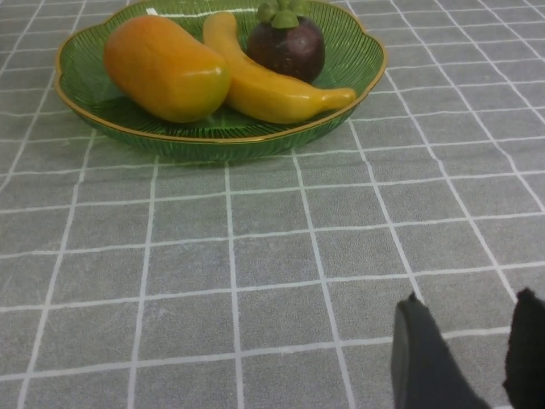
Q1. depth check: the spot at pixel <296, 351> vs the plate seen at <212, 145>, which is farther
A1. the plate seen at <212, 145>

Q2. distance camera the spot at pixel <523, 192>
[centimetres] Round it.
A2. 33 cm

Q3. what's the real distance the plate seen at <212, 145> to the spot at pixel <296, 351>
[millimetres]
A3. 139 mm

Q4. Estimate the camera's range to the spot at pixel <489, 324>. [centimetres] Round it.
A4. 26 cm

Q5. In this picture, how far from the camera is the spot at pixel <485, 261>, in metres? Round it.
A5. 0.29 m

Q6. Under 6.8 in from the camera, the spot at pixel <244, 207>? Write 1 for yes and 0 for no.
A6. 0

